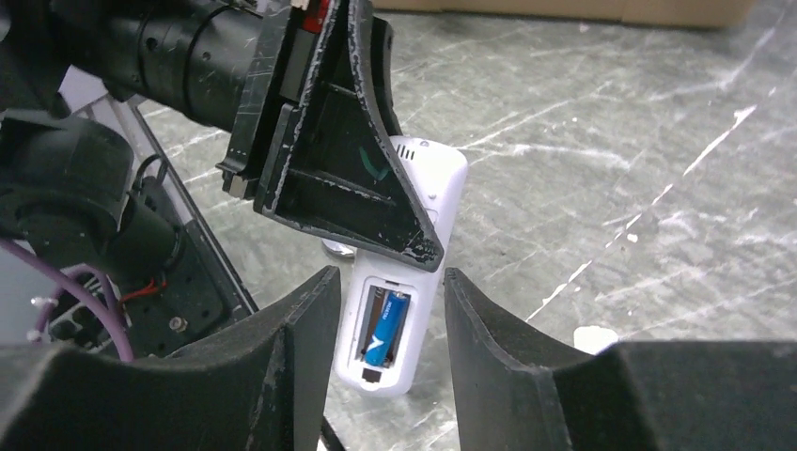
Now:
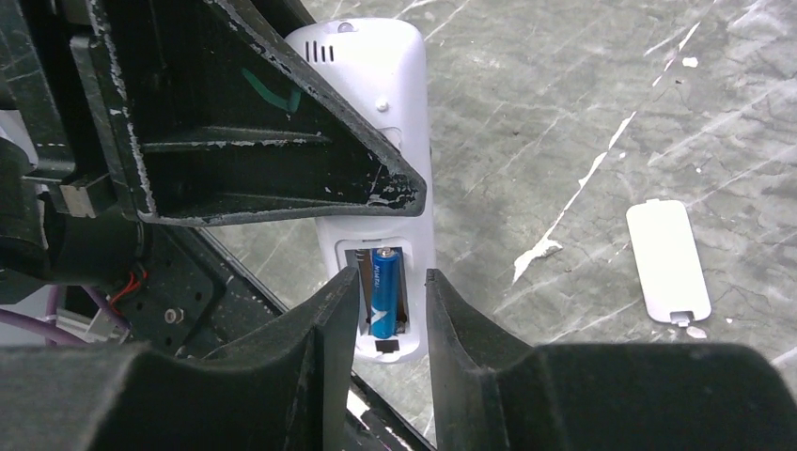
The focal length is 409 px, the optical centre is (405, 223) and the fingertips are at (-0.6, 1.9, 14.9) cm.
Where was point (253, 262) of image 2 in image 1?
[262, 299]
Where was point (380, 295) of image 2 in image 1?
[384, 326]
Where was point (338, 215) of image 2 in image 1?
[380, 254]
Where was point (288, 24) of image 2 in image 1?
[390, 131]
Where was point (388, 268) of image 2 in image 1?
[397, 306]
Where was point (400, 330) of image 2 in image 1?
[386, 365]
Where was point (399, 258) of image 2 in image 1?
[407, 302]
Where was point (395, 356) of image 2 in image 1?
[374, 386]
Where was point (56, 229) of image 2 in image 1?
[125, 220]
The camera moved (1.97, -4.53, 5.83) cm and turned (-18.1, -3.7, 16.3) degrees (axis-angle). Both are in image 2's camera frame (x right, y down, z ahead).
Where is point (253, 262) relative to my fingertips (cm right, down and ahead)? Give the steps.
In image 1: (262, 299)
Lens distortion: small
Without the rotation = (262, 299) rotated by (18.1, 3.7, -16.3) degrees = (302, 202)
Parallax in y = 202 − 262 = -60 px
Pixels from centre = 202 − 223 = -21 px
Depth = (focal length × move down − pixels from centre × move ahead) / parallax = (409 × (-4.53) − (-21) × 5.83) / (-60) = (-1852.77 − (-122.43)) / (-60) = -1730.34 / (-60) = 28.8 cm
Right of the camera = (x − centre x) × depth / focal length = (253 − 405) × 28.8 / 409 = -10.7 cm
Down from the camera = (y − centre y) × depth / focal length = (262 − 223) × 28.8 / 409 = 2.7 cm
Offset = (right, down, depth) − fingertips = (-10.7, 2.7, 28.8) − (-0.6, 1.9, 14.9) = (-10.1, 0.8, 13.9) cm
Between the fingers? no
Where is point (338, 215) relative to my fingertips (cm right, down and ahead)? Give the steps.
In image 1: (380, 254)
Lens distortion: small
Without the rotation = (380, 254) rotated by (18.1, 3.7, -16.3) degrees = (397, 127)
Parallax in y = 127 − 215 = -88 px
Pixels from centre = 127 − 223 = -96 px
Depth = (focal length × move down − pixels from centre × move ahead) / parallax = (409 × (-4.53) − (-96) × 5.83) / (-88) = (-1852.77 − (-559.68)) / (-88) = -1293.09 / (-88) = 14.7 cm
Right of the camera = (x − centre x) × depth / focal length = (338 − 405) × 14.7 / 409 = -2.4 cm
Down from the camera = (y − centre y) × depth / focal length = (215 − 223) × 14.7 / 409 = -0.3 cm
Offset = (right, down, depth) − fingertips = (-2.4, -0.3, 14.7) − (-0.6, 1.9, 14.9) = (-1.8, -2.2, -0.2) cm
Between the fingers? maybe
